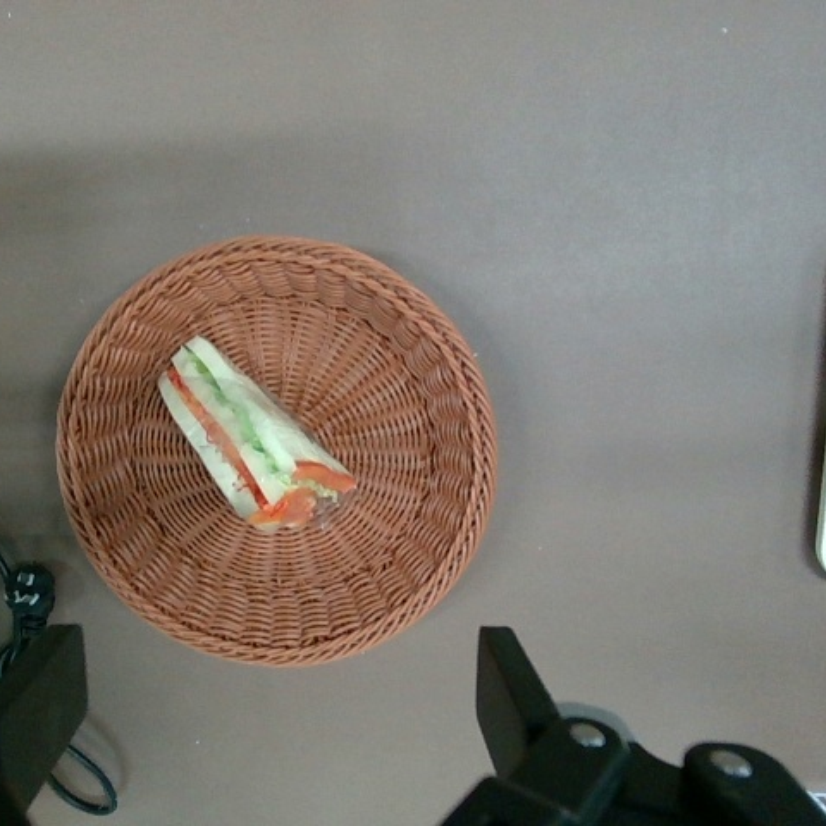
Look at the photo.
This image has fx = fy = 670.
Would the round reddish-brown basket located at [124, 536] sit on the right once the photo is rotated through 180 degrees?
Answer:
Yes
Which side of the frame, left or right, holds the sandwich located at [257, 439]?
Answer:
Left
